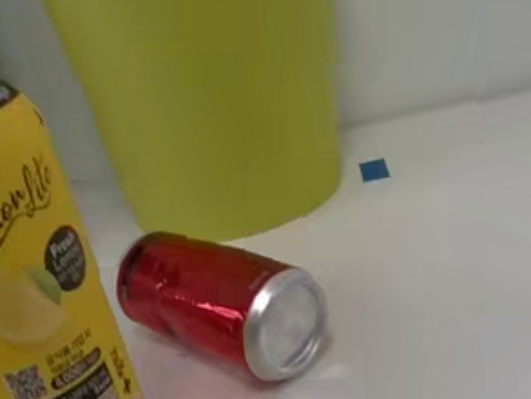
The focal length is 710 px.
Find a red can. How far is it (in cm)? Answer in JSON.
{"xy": [261, 318], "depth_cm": 30.5}
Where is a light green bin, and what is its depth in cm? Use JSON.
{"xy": [198, 8], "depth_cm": 38.9}
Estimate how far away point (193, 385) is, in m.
0.343
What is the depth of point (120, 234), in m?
0.521
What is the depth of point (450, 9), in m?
0.558
